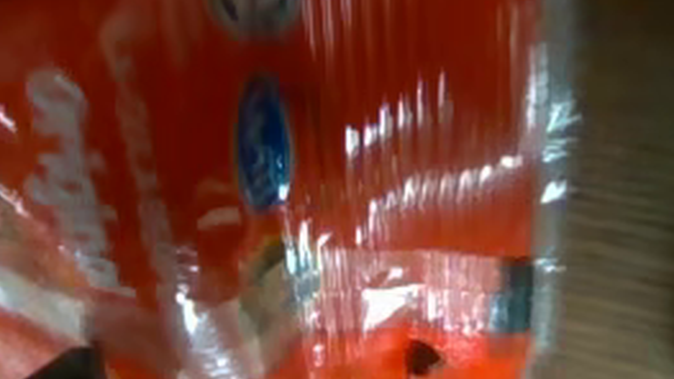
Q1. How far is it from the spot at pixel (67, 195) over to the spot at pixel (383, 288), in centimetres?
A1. 3.3 centimetres

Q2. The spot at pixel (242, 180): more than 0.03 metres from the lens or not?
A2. Yes

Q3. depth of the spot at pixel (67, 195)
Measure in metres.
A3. 0.080 metres

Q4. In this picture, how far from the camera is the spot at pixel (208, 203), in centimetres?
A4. 8.1 centimetres

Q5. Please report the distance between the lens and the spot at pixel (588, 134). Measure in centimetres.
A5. 8.8 centimetres

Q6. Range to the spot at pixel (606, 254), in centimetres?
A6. 9.7 centimetres

